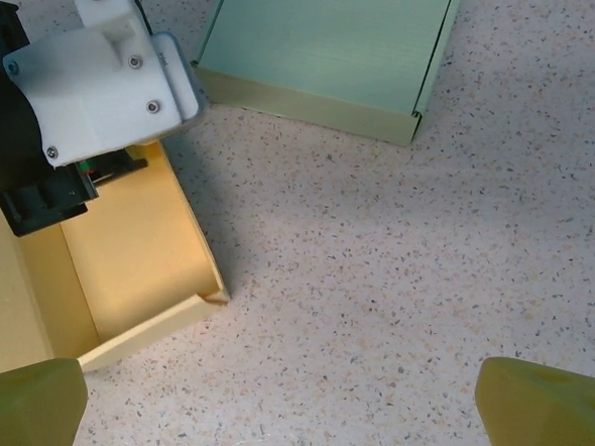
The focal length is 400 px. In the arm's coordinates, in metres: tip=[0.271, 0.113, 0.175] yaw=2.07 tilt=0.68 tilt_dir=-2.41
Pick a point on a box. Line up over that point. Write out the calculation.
Box: at (334, 56)
Spot straight below the gripper: (327, 334)
Gap right in the picture: about 0.013 m
Gap up in the picture: about 0.165 m
Picture right, in the arm's axes = (cos(yaw), sin(yaw)) = (cos(2.07), sin(2.07)) = (-0.479, 0.878)
Picture up, in the arm's axes = (-sin(yaw), cos(yaw)) = (-0.878, -0.479)
Move = gap right * picture right + gap up * picture up = 0.013 * (-0.479, 0.878) + 0.165 * (-0.878, -0.479) = (-0.151, -0.068) m
Target = tip + move = (0.271, 0.113) + (-0.151, -0.068) = (0.120, 0.045) m
Length of the move = sqrt((-0.151)^2 + (-0.068)^2) = 0.166 m
Lined up before moving (within 0.02 m)? 0.166 >= 0.02, so no
